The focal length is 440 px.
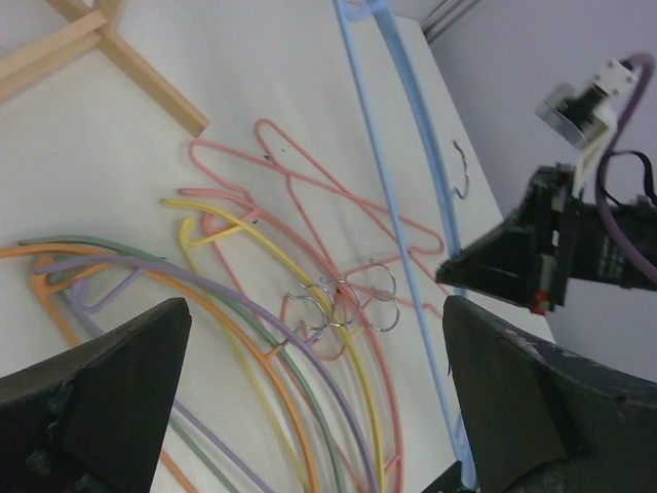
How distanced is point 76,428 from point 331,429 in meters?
0.42

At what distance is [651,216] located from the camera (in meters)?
0.29

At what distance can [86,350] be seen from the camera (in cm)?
9.5

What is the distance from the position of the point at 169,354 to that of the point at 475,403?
8.6cm

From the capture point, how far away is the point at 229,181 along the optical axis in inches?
19.15

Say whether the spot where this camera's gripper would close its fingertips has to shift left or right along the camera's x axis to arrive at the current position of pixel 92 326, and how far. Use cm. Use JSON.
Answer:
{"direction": "left", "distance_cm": 19.0}

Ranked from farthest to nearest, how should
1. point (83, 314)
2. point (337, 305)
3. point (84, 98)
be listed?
point (337, 305)
point (84, 98)
point (83, 314)

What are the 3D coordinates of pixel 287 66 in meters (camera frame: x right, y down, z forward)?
(-0.056, -0.245, 0.602)

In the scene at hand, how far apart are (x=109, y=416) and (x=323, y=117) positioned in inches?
22.24

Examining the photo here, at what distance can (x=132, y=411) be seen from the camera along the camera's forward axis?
10.2 centimetres

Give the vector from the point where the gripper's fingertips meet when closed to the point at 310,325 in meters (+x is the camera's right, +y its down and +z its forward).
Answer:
(-0.015, 0.068, 0.341)

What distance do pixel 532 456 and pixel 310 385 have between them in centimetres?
39.8

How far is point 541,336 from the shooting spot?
0.77m

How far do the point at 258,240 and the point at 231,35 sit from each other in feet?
0.93

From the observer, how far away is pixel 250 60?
1.855 ft

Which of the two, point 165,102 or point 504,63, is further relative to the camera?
point 504,63

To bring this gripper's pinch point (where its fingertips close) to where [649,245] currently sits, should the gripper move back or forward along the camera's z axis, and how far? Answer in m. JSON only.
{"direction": "forward", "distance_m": 0.134}

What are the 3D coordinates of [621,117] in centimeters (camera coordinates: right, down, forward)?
(18.4, -8.1, 28.0)

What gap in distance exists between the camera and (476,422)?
11.6cm

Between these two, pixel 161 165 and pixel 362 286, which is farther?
pixel 362 286

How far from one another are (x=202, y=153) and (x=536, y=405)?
1.473ft

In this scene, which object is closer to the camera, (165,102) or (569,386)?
(569,386)

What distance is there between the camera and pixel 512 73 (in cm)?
80.7

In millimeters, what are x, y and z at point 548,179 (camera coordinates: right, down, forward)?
(151, -46, 306)

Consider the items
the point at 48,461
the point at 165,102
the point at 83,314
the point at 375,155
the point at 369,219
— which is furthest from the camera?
the point at 375,155

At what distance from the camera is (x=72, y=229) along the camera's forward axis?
37.5 cm

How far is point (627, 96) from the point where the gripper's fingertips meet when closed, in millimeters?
251
